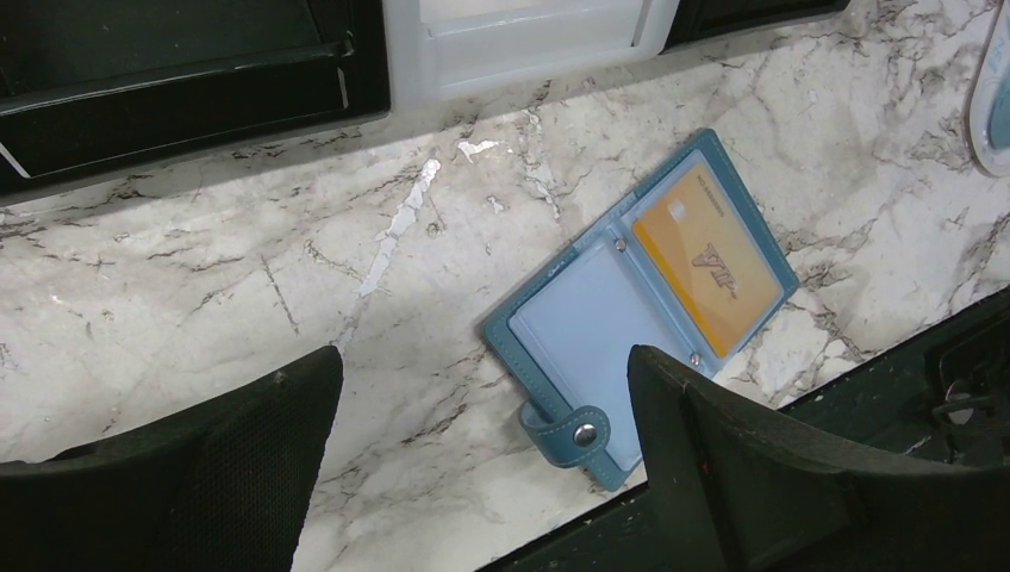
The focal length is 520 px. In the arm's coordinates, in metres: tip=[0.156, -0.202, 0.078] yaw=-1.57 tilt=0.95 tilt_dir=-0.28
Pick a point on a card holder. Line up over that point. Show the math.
Card holder: pixel (671, 279)
Where the gripper would land: (430, 340)
Offset right in the picture ≈ 0.116 m
Offset up in the picture ≈ 0.026 m
Picture right, in the arm's axes = (cos(yaw), sin(yaw)) = (cos(-1.57), sin(-1.57)) = (0.001, -1.000)
Picture up, in the arm's axes = (-sin(yaw), cos(yaw)) = (1.000, 0.001)
Move = offset right × picture right + offset up × picture up = 0.116 × (0.001, -1.000) + 0.026 × (1.000, 0.001) = (0.026, -0.116) m
Target = tip + move = (0.156, -0.202) + (0.026, -0.116) = (0.182, -0.318) m
Length of the move = √(0.026² + (-0.116)²) = 0.119 m
Lined up to begin with (within 0.02 m)? 0.119 ≥ 0.02, so no
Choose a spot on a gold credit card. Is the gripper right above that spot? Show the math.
Gold credit card: pixel (692, 235)
Where the gripper would land: (430, 340)
Offset right in the picture ≈ 0.128 m
Offset up in the picture ≈ 0.048 m
Picture right, in the arm's axes = (cos(yaw), sin(yaw)) = (cos(-1.57), sin(-1.57)) = (0.001, -1.000)
Picture up, in the arm's axes = (-sin(yaw), cos(yaw)) = (1.000, 0.001)
Move = offset right × picture right + offset up × picture up = 0.128 × (0.001, -1.000) + 0.048 × (1.000, 0.001) = (0.048, -0.128) m
Target = tip + move = (0.156, -0.202) + (0.048, -0.128) = (0.204, -0.330) m
Length of the move = √(0.048² + (-0.128)²) = 0.137 m
Lined up (within 0.02 m)? 0.137 ≥ 0.02, so no
